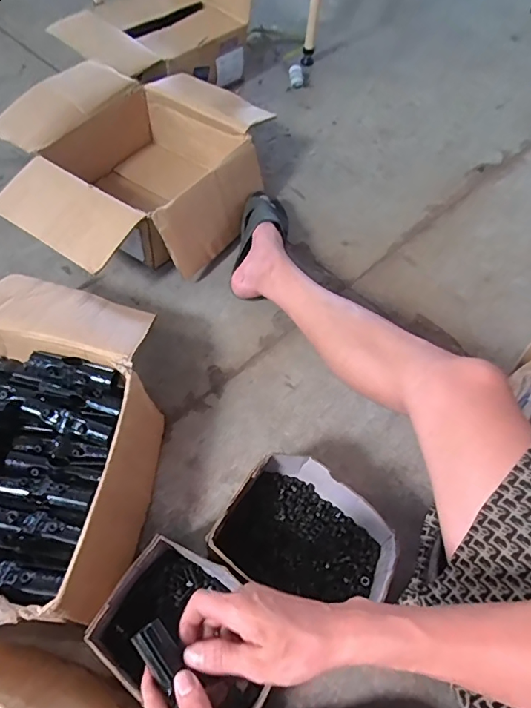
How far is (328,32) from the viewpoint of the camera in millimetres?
1363

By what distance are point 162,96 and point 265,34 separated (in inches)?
22.35

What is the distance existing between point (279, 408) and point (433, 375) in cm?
26.6

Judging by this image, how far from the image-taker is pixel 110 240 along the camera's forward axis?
77.2 cm

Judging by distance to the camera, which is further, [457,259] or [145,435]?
[457,259]

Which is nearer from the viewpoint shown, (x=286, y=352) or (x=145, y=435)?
(x=145, y=435)

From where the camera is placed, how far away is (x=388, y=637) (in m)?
0.357

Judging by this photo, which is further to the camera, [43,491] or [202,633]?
[43,491]

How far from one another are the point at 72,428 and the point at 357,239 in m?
0.660

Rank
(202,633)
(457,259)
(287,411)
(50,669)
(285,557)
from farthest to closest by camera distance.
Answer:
(457,259) > (287,411) > (285,557) > (50,669) > (202,633)

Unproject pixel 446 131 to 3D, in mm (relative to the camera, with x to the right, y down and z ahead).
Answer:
(437, -537, 1182)

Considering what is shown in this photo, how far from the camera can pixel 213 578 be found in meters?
0.603

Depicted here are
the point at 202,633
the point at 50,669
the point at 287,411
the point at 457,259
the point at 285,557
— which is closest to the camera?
the point at 202,633

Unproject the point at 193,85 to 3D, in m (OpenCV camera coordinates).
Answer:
(-0.156, -0.570, 1.013)

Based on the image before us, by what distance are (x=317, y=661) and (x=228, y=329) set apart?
0.573m

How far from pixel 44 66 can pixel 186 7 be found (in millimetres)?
401

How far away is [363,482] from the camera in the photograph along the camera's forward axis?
0.699 m

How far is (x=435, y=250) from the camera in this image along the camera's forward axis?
970mm

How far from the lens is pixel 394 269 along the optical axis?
93.5 centimetres

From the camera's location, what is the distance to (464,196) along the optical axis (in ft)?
3.490

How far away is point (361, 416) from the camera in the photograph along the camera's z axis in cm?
77.3

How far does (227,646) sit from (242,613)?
0.031m

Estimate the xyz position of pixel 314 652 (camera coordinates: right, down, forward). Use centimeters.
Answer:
(3.7, 22.8, 35.5)
